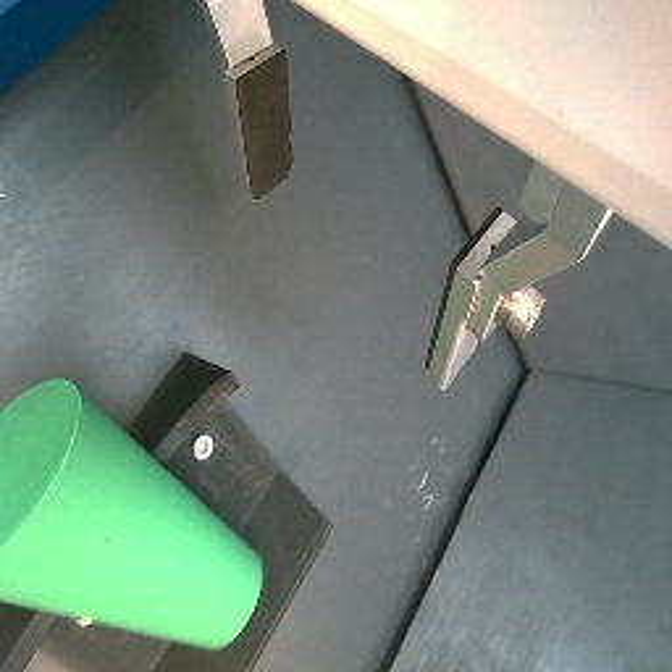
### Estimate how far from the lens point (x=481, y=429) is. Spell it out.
thirty-six centimetres

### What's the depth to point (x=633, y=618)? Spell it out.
thirty centimetres

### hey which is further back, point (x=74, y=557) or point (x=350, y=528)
point (x=350, y=528)

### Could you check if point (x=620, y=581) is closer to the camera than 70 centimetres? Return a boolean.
true

